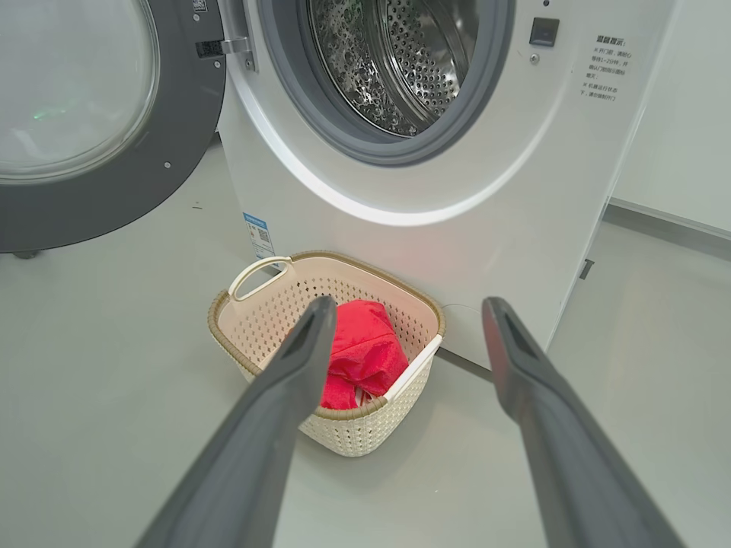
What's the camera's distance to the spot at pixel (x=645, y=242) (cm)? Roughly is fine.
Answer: 89cm
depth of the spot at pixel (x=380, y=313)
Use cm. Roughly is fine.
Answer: 54cm
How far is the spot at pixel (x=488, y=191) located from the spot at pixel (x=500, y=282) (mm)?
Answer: 120mm
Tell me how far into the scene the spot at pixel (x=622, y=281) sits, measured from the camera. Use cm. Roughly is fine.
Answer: 77cm
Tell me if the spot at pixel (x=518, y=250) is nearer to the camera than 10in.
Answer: Nope
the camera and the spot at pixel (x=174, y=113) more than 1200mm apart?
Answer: Nope
